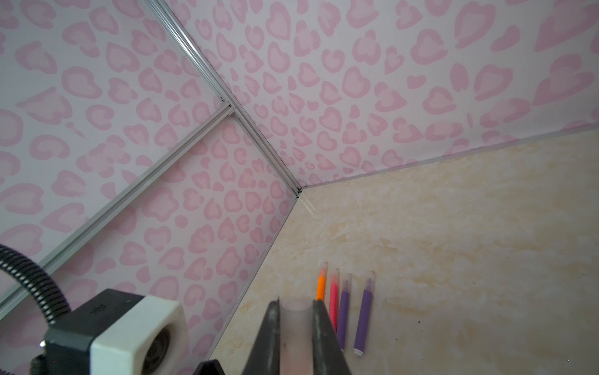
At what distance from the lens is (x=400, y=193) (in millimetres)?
546

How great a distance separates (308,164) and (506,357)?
2.138ft

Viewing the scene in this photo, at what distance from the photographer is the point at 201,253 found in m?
0.65

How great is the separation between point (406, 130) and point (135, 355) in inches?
24.62

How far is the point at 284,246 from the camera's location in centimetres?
67.6

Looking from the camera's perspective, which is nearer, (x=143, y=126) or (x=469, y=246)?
(x=469, y=246)

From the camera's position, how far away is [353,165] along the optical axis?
2.374 ft

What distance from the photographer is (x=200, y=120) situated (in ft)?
2.28

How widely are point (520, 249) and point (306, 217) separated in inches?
19.42

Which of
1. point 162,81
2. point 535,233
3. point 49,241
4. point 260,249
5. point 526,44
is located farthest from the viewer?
point 260,249

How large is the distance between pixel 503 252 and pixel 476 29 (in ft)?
1.18

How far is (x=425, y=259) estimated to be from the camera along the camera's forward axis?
396 millimetres

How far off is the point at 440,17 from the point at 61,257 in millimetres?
848

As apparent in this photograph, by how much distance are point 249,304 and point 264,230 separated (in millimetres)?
269

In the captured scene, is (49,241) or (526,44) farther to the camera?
(49,241)

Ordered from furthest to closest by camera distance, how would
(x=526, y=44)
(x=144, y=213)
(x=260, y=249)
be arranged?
(x=260, y=249) → (x=144, y=213) → (x=526, y=44)

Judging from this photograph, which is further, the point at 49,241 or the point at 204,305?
the point at 204,305

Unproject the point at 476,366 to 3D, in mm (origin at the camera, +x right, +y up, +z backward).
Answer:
(218, -206, -270)

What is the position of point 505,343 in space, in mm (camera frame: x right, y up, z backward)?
(252, -178, -270)

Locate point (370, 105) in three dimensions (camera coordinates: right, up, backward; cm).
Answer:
(18.3, 19.8, -56.9)

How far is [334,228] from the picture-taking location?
1.953 ft

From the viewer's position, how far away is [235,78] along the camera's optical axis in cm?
70.3

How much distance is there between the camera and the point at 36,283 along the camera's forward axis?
118mm
